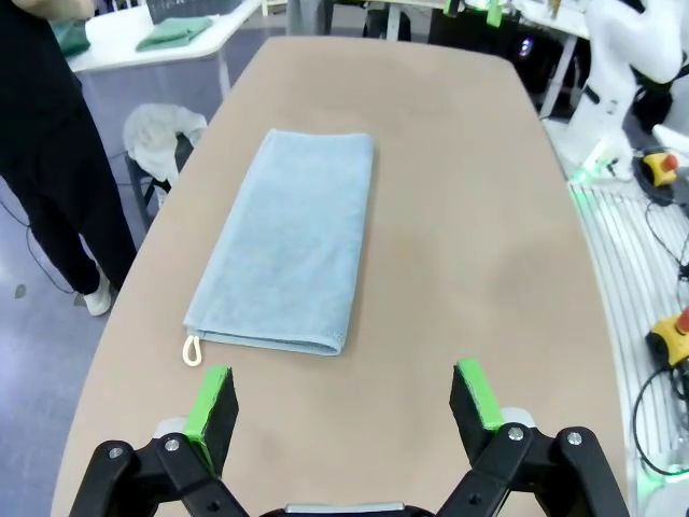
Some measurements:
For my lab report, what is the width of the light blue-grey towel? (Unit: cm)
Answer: 17.7 centimeters.
